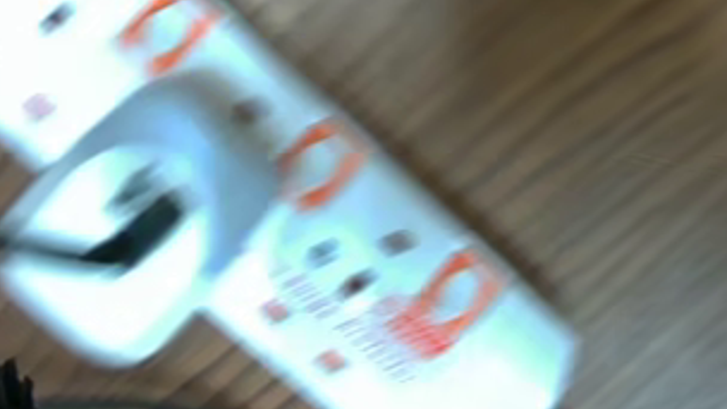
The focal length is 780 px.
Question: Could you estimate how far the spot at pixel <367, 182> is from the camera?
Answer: approx. 21.9 centimetres

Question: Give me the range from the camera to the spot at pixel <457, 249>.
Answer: approx. 22.4 centimetres

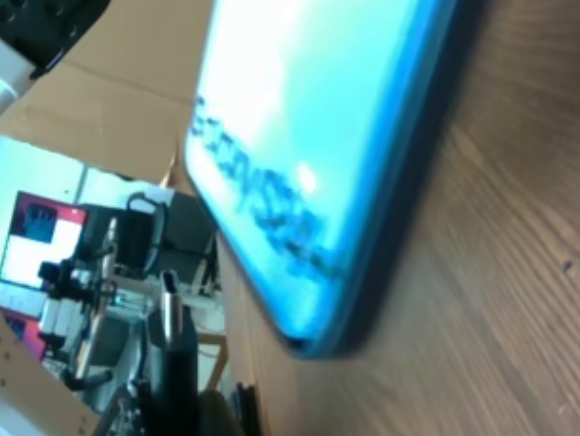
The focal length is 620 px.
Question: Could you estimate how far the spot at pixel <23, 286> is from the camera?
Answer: approx. 263.5 centimetres

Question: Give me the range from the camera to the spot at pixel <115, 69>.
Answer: approx. 87.9 centimetres

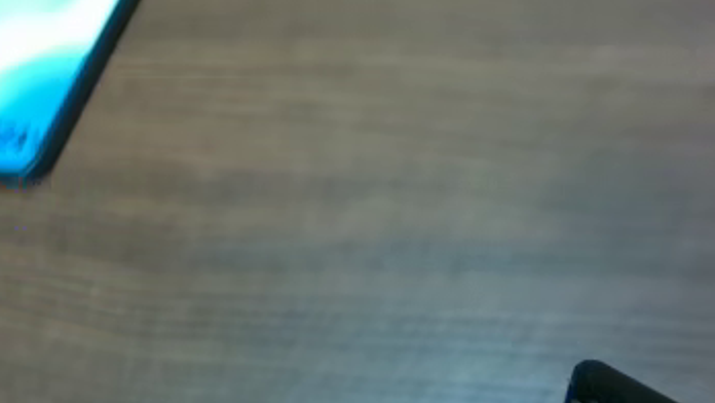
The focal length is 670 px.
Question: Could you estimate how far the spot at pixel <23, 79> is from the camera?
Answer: approx. 23.3 centimetres

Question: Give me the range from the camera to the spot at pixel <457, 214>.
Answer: approx. 19.2 centimetres

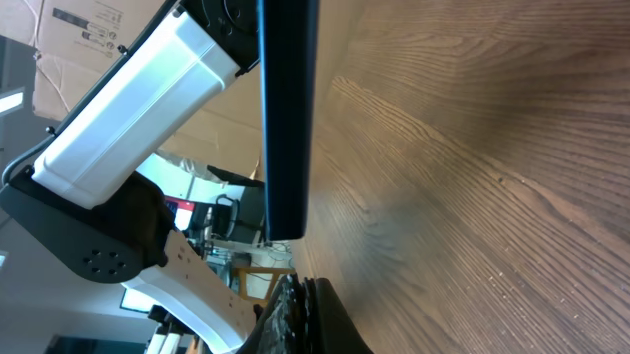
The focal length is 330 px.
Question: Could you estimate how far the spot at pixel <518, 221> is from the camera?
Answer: approx. 29.4 centimetres

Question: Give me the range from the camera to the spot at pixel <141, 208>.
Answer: approx. 32.4 centimetres

